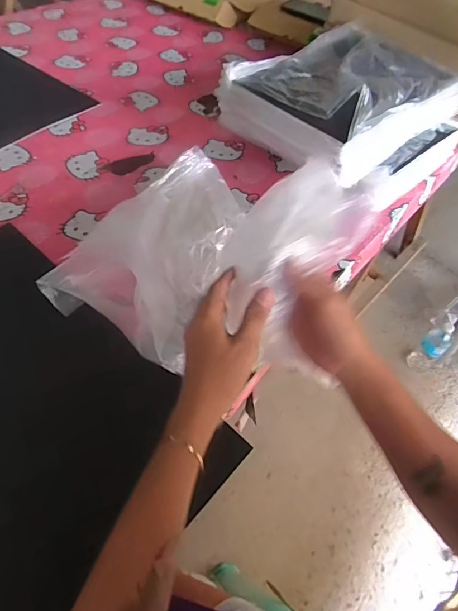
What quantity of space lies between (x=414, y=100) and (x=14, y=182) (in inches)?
28.26

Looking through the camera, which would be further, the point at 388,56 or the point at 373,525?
the point at 373,525

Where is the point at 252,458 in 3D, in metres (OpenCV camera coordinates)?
(0.074, 0.482, 1.383)

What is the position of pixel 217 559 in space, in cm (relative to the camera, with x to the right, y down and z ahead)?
(-3.2, 69.8, 122.3)

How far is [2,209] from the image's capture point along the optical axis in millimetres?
701

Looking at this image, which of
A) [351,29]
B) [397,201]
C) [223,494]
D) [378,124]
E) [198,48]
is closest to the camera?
[378,124]

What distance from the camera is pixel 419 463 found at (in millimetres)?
427

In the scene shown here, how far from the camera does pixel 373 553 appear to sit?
4.287ft

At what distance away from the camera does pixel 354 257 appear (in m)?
0.703

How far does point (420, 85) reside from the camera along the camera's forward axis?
28.42 inches

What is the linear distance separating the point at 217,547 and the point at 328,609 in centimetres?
33.9

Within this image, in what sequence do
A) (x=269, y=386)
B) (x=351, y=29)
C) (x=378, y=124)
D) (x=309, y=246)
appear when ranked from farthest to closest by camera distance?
(x=269, y=386) > (x=351, y=29) > (x=378, y=124) > (x=309, y=246)

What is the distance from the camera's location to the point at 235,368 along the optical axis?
0.380 metres

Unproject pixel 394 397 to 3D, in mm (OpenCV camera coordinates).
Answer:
(163, 90, 425)

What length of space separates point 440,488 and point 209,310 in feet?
0.929

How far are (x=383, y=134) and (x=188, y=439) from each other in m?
0.603

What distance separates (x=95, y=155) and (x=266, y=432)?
108.5 cm

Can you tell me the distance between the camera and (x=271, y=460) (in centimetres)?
140.0

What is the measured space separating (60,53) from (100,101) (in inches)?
12.11

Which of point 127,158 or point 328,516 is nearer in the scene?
point 127,158

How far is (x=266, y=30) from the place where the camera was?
3.928 ft

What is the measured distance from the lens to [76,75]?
100.6cm

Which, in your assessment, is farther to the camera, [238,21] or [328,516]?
[328,516]
